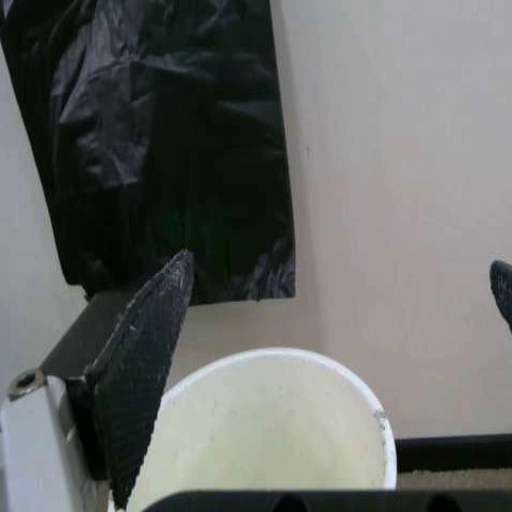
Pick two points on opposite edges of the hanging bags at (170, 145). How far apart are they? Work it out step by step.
Actual size ≈ 32.8 cm
Edges: (34, 159), (283, 134)
Size in pixels = √((283 − 34)² + (159 − 134)²) = 250 px
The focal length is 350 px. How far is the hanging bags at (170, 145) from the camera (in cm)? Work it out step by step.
Depth = focal length × actual size ÷ size in pixels = 350 × 32.8 ÷ 250 = 45.9 cm
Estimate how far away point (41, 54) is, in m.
0.41
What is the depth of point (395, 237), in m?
0.51
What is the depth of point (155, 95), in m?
0.42
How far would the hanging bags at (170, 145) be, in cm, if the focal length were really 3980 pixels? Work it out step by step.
Depth = focal length × actual size ÷ size in pixels = 3980 × 32.8 ÷ 250 = 522.2 cm
